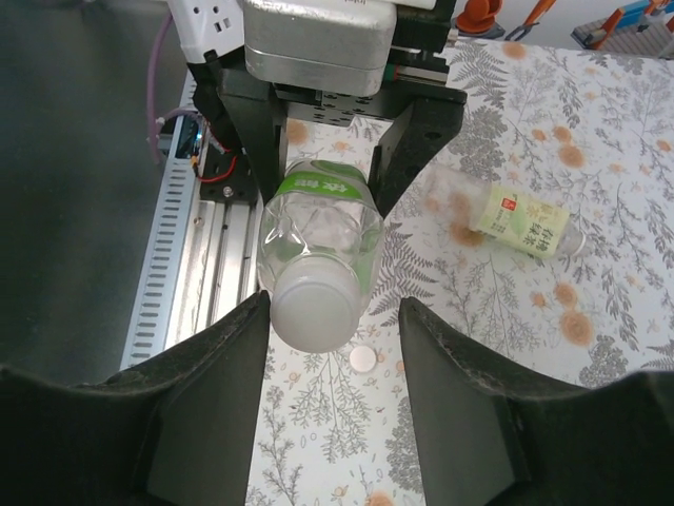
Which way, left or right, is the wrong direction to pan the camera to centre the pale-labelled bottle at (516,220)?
Left
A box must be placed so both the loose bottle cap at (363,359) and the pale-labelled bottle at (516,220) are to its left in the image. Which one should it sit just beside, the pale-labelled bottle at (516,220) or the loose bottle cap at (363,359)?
The pale-labelled bottle
